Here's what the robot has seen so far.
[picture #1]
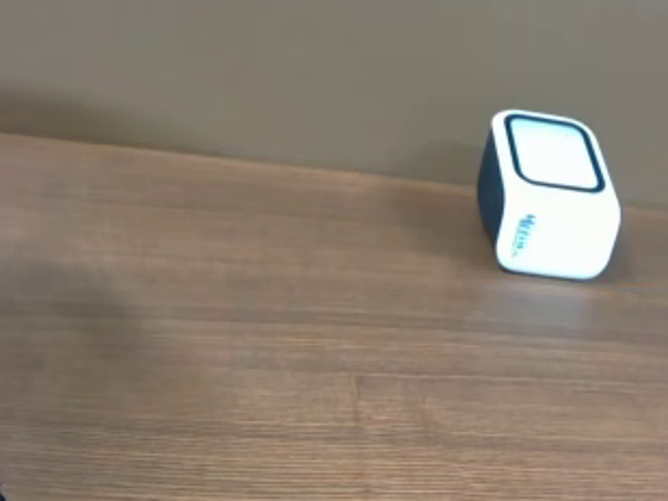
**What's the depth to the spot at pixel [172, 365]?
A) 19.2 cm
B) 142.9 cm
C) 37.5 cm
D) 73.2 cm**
C)

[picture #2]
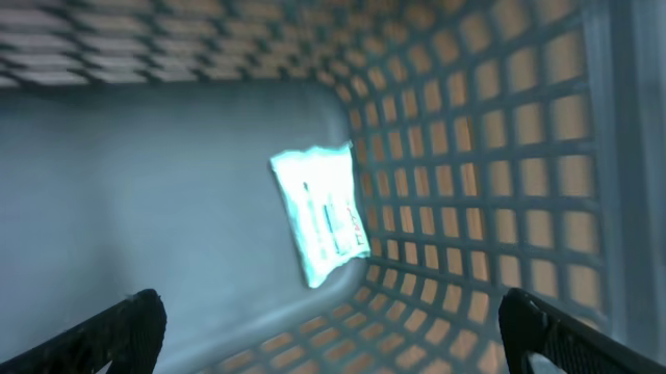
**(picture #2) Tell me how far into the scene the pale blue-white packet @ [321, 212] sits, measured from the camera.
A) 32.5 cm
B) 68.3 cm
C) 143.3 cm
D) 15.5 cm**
A)

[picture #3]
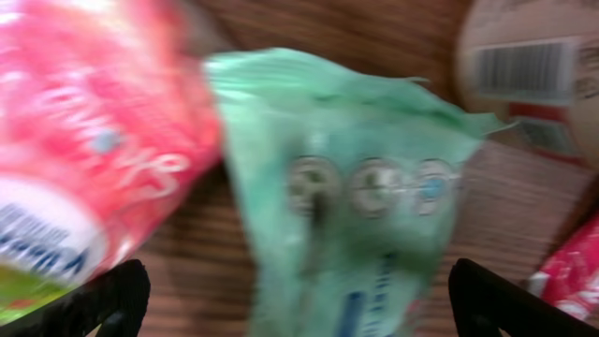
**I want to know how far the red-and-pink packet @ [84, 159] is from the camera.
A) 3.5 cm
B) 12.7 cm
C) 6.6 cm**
C)

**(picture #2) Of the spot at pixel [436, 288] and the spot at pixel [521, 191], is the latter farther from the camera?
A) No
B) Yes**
A)

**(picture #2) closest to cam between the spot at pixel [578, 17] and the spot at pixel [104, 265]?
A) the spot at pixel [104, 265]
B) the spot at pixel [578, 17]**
B)

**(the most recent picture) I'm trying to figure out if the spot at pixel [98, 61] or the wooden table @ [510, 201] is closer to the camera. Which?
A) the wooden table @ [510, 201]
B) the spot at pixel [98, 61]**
B)

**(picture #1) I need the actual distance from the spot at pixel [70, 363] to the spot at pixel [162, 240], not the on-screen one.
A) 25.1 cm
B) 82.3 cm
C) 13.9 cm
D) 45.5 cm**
C)

